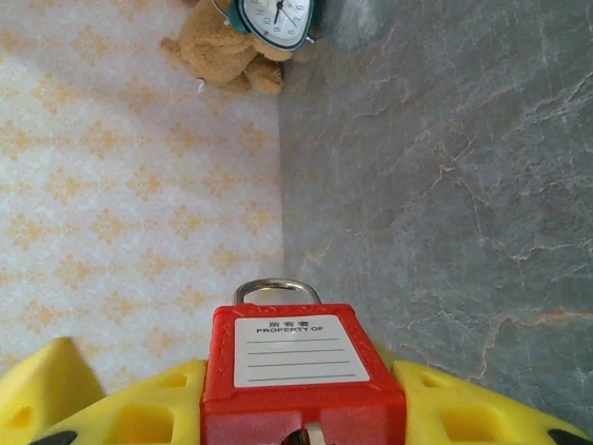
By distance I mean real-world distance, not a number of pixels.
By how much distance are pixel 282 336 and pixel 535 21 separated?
0.18m

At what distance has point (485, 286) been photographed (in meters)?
0.22

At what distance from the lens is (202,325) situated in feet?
2.46

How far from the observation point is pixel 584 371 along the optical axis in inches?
6.46

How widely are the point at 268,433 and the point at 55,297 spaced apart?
2.369ft

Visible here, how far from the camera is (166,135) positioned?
693 mm

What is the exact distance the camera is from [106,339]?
70.5 cm

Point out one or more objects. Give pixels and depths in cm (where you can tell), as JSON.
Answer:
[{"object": "red padlock", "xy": [302, 344], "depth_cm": 8.9}, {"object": "shackle", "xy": [275, 284]}]

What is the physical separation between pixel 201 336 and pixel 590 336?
68.1cm

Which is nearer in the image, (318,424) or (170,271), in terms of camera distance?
(318,424)

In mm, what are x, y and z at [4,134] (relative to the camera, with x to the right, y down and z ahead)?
(-438, -132, 628)

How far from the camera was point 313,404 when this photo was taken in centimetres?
7.2

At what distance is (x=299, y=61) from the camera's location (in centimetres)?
53.0

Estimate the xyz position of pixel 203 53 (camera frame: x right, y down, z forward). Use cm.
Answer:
(-12.2, -22.4, 55.0)

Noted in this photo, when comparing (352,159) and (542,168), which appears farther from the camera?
(352,159)

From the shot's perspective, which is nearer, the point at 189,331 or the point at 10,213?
the point at 10,213

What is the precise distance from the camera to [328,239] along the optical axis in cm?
46.9

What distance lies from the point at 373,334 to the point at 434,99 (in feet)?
0.69
